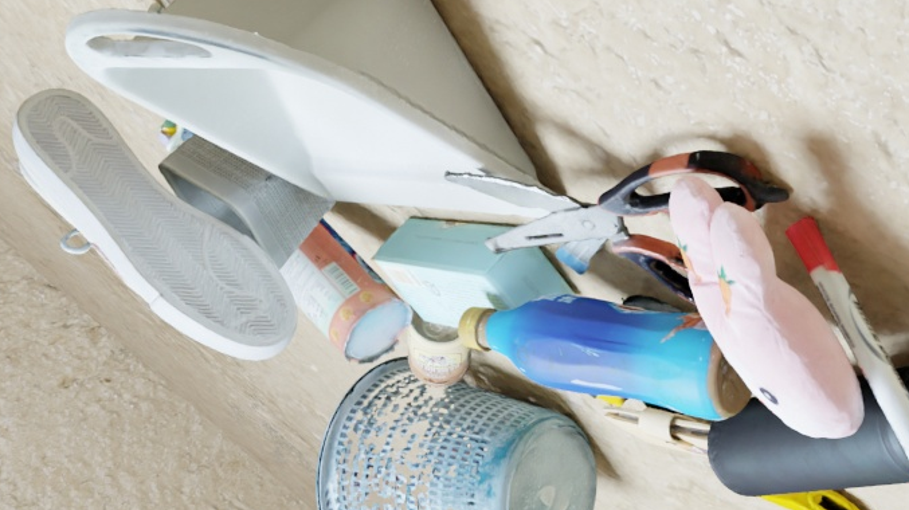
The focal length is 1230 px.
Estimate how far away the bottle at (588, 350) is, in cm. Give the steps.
Endpoints: (462, 337), (749, 394)
Physical span ~ 19.2 cm
Span in the image = sqrt((749 - 462)**2 + (394 - 337)**2) = 293 px
Depth = focal length * physical span / span in the image = 1230 * 19.2 / 293 = 80.6 cm
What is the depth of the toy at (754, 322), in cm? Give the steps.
Endpoints: (672, 185), (847, 436)
Physical span ~ 16.0 cm
Span in the image = sqrt((847 - 672)**2 + (436 - 185)**2) = 306 px
Depth = focal length * physical span / span in the image = 1230 * 16.0 / 306 = 64.3 cm
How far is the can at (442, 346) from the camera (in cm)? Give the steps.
Endpoints: (414, 315), (460, 381)
Physical span ~ 7.1 cm
Span in the image = sqrt((460 - 414)**2 + (381 - 315)**2) = 80 px
Depth = focal length * physical span / span in the image = 1230 * 7.1 / 80 = 109.2 cm
